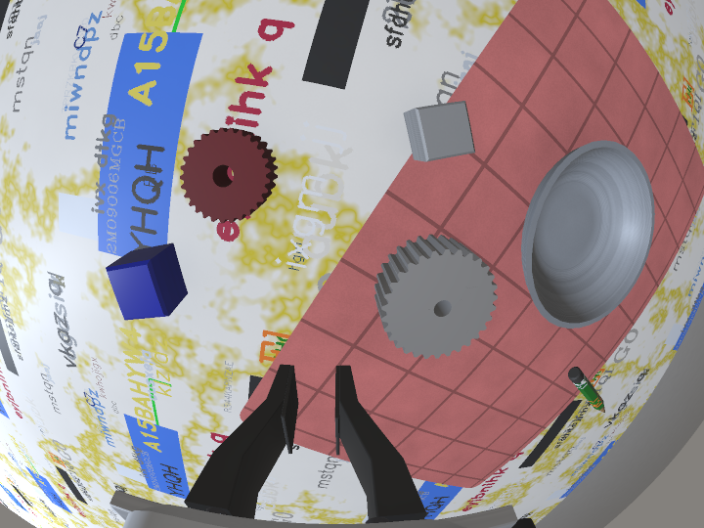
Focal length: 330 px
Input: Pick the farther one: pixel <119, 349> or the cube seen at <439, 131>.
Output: pixel <119, 349>
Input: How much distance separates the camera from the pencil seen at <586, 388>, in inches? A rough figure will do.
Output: 7 in
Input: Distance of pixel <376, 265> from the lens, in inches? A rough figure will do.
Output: 6 in
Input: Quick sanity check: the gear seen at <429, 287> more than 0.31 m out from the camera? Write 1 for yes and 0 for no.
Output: 0
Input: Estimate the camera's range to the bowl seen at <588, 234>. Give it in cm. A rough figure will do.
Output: 14 cm
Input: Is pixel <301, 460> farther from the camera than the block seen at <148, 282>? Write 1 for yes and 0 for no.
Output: 1
